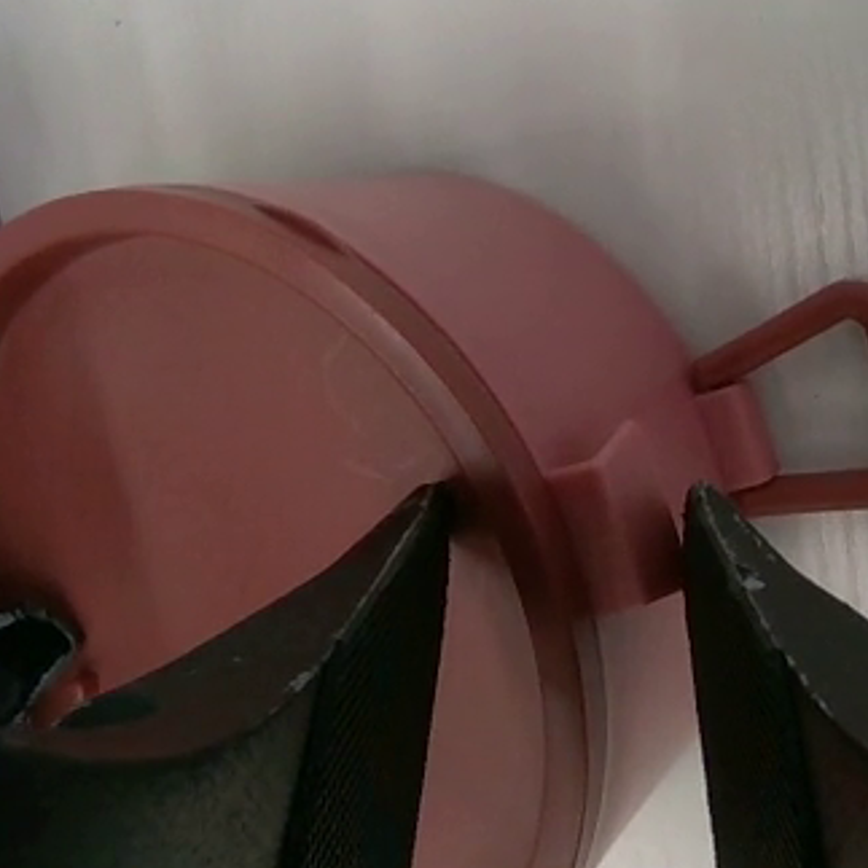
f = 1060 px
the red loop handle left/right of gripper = right
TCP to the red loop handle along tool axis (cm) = 4.1
